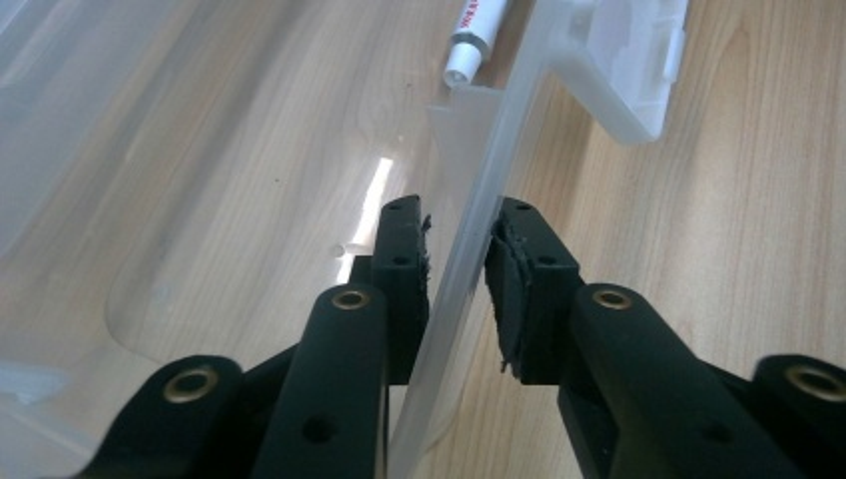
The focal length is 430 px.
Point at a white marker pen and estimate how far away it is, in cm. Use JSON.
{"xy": [479, 36], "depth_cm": 19.4}
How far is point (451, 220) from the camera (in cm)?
19.1
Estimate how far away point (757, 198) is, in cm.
17.1
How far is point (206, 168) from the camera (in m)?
0.225
